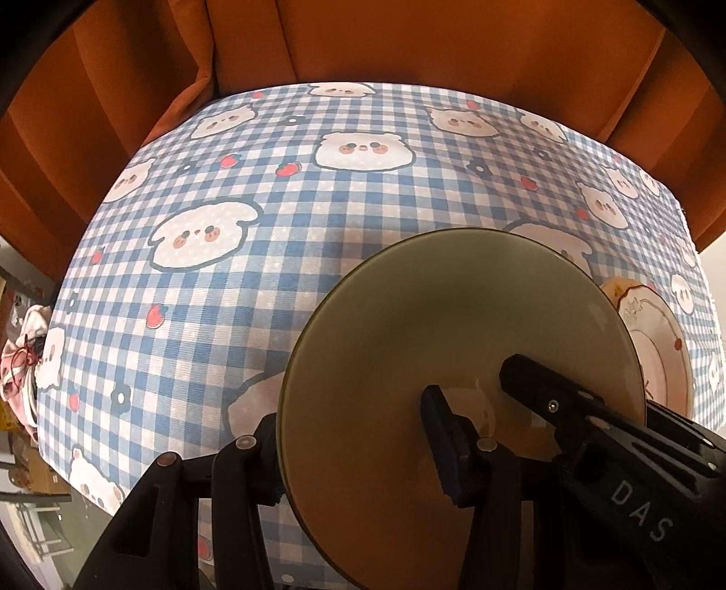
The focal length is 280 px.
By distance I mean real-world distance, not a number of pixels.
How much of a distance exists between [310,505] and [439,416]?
5.3 centimetres

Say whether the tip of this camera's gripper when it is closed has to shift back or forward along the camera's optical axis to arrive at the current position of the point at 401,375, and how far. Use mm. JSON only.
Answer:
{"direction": "back", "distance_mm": 22}

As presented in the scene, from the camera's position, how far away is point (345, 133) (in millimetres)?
266

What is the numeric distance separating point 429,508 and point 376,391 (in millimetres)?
56

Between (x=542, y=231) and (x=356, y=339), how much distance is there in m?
0.237

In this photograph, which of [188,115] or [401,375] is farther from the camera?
[188,115]

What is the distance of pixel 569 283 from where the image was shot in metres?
0.086

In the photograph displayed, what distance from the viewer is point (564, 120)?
317 mm

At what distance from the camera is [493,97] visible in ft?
1.070

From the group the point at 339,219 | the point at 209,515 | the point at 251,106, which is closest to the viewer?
the point at 209,515

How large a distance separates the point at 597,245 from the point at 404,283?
0.287 meters

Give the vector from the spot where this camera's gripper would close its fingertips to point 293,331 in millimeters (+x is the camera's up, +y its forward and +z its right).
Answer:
(25, 51, -48)

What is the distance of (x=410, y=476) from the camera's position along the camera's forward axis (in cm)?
10.1

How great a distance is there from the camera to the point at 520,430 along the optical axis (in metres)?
0.111

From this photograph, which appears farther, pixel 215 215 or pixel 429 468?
pixel 215 215

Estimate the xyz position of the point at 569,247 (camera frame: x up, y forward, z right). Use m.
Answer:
(0.070, 0.220, 0.205)

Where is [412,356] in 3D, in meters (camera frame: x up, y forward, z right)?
(-0.016, 0.110, 0.018)

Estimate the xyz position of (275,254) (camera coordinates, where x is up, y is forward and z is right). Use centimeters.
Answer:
(4.8, 20.2, -6.9)

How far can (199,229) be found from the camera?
211mm

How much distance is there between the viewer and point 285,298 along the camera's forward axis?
0.190m

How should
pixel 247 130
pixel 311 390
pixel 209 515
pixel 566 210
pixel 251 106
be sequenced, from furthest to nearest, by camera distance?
pixel 251 106 → pixel 247 130 → pixel 566 210 → pixel 209 515 → pixel 311 390

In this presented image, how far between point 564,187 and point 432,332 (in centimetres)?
31.9

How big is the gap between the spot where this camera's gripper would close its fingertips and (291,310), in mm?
85

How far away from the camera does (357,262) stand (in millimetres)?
202

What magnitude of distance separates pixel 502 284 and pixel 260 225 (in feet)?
0.630

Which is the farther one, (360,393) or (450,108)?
(450,108)

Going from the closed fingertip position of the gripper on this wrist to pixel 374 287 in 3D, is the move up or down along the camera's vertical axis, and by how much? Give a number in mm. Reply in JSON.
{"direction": "up", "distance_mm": 44}
